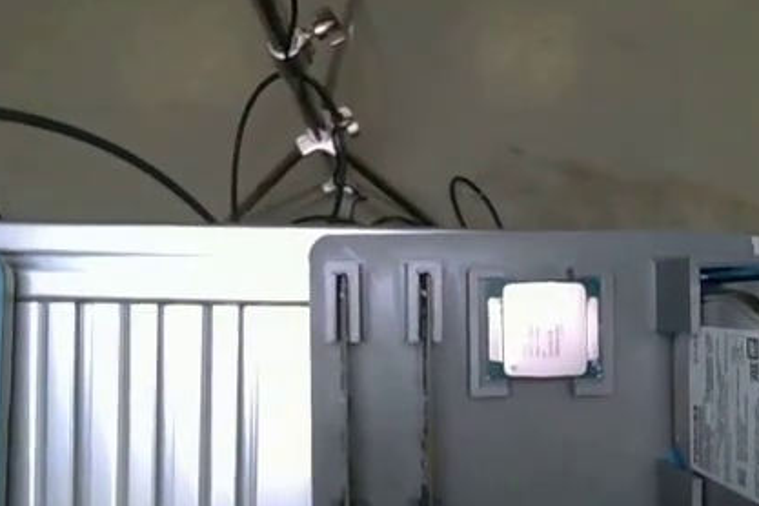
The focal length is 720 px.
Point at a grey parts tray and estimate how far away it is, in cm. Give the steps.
Position in the image: (537, 465)
Edge pixels: (313, 442), (670, 442)
Apparent span = 670 - 313 = 357 px
Actual span ≈ 16.6 cm
Distance = focal length × actual span / apparent span = 720 × 16.6 / 357 = 33.5 cm
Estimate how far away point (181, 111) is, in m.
1.193
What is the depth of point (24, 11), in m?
1.196
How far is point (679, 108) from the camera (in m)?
1.189
